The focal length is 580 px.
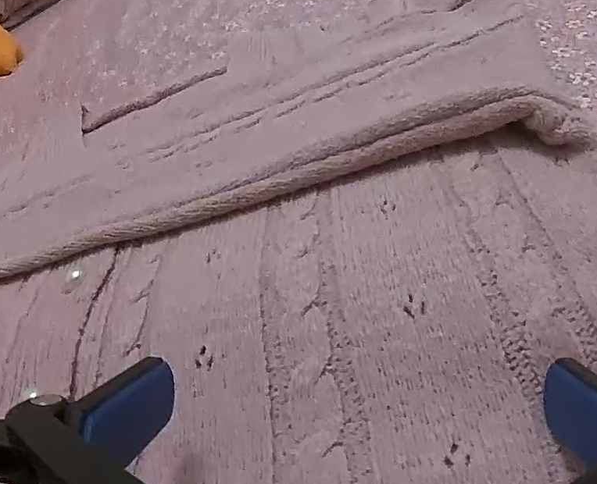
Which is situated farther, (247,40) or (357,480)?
(247,40)

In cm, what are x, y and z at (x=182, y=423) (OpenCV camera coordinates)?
(-3.5, 5.3, 16.5)

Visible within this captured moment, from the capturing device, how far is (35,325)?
227mm

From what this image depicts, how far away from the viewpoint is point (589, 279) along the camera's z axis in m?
0.14

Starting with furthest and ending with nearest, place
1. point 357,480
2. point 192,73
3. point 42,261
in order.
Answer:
point 192,73 → point 42,261 → point 357,480

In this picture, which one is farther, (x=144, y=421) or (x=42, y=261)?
(x=42, y=261)

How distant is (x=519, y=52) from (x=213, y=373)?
181 mm

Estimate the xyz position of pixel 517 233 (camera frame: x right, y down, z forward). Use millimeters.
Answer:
(65, -3, 167)

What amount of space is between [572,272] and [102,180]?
24.9cm

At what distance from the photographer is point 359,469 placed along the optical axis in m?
0.13

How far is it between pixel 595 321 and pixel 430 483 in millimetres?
58

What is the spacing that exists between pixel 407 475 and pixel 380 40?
0.24 metres

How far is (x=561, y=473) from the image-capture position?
0.11m

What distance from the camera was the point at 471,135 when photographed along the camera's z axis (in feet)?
0.69

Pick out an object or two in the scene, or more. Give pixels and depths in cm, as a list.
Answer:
- pink knit sweater [359,286]: 17.7 cm

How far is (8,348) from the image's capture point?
0.22 metres

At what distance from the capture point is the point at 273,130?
278 mm

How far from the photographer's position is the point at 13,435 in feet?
0.26
